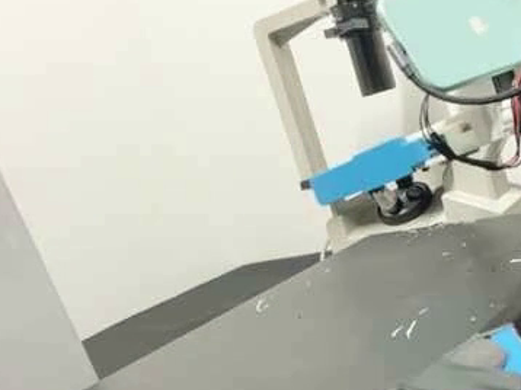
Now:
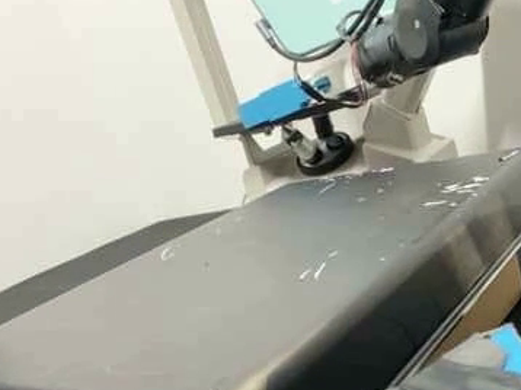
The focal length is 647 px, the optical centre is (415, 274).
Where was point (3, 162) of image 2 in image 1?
[109, 211]
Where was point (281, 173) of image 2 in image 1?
[363, 223]
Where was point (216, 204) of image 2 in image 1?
[298, 249]
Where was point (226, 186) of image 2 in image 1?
[308, 233]
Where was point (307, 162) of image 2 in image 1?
[388, 212]
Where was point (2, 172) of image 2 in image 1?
[107, 221]
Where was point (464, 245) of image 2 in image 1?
out of view
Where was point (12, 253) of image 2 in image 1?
[113, 296]
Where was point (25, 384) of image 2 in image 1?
out of view
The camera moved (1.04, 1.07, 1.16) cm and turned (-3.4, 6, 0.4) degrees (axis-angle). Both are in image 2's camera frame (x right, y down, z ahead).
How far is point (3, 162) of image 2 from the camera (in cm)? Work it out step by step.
Same point in image 1: (109, 211)
Lens distortion: too large to triangulate
Depth ≈ 106.6 cm
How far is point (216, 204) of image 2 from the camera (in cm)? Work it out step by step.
Same point in image 1: (298, 249)
Lens distortion: small
With the camera's turn undone = (298, 249) rotated by (3.4, -6, -0.4) degrees = (225, 210)
Parallax in x = 225 - 216 = 9 px, too small to triangulate
Depth ≈ 115.2 cm
